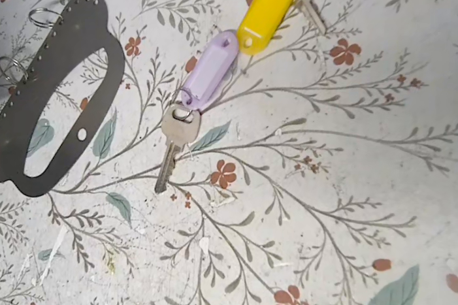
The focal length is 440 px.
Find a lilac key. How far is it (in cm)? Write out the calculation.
Location: (200, 90)
Edges: (189, 108), (234, 33)
Span in pixels = √((234 − 189)² + (108 − 33)²) = 87 px
Real span ≈ 4.9 cm
Distance = focal length × real span / span in pixels = 440 × 4.9 / 87 = 24.8 cm
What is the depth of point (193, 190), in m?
0.26
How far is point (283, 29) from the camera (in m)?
0.25
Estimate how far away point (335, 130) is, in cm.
23.0
